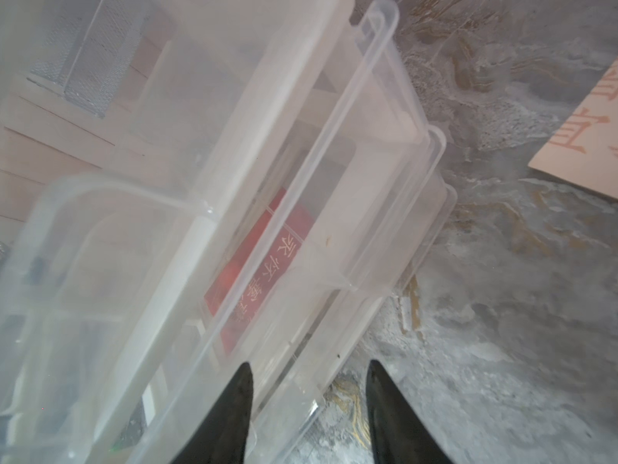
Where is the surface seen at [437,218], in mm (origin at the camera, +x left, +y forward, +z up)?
(-87, 174, 9)

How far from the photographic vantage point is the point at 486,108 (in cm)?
17.3

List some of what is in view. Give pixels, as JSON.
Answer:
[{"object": "clear drawers", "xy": [356, 161]}]

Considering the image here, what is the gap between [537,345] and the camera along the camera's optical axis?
0.127 metres

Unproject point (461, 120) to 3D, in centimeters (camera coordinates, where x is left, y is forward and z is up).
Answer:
(-10.9, 18.2, 7.4)

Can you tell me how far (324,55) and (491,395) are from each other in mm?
165

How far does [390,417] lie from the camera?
71 mm

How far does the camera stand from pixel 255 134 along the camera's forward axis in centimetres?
7.6

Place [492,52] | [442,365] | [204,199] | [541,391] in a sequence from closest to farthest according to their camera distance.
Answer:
[204,199] → [541,391] → [442,365] → [492,52]

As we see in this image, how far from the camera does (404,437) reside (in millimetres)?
63

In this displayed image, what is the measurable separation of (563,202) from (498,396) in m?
0.100

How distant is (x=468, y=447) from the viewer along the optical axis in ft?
0.437

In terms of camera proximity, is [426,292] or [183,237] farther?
[426,292]

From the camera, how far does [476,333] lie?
14.4 cm

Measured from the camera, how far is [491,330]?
0.460ft

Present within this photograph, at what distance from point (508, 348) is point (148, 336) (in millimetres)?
164

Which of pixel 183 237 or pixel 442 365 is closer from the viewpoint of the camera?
pixel 183 237

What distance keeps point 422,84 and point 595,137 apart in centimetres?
11.7
